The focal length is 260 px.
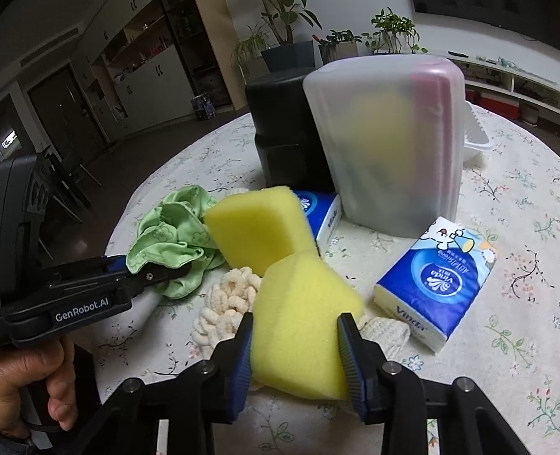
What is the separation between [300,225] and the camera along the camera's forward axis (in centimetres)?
14.8

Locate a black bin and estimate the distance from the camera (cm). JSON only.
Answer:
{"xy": [284, 134], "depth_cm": 20.3}

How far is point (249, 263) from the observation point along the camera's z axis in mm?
167

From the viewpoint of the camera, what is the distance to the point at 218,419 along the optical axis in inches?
2.28

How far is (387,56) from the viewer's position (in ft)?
0.500

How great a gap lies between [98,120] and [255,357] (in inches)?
219.78

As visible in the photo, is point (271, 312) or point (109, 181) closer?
point (271, 312)

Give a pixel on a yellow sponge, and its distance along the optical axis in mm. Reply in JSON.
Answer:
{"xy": [300, 321], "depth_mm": 100}

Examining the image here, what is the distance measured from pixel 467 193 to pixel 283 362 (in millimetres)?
222

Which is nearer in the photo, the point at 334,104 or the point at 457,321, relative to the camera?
the point at 457,321

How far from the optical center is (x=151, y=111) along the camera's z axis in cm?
292.8

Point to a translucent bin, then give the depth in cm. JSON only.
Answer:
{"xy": [383, 143], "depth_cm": 14.2}

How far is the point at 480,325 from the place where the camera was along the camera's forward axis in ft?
0.367

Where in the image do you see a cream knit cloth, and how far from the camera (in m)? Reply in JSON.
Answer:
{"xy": [387, 333], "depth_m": 0.109}

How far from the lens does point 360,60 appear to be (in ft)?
0.510

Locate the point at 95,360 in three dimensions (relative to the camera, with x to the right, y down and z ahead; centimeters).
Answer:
(-17.8, 11.7, 16.8)

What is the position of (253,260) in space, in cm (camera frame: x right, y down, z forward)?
(-1.7, 2.1, 16.3)

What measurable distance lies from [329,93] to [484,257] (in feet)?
0.453

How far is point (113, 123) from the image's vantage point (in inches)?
141.12

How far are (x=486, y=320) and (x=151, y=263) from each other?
225 mm

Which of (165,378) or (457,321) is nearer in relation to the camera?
(457,321)
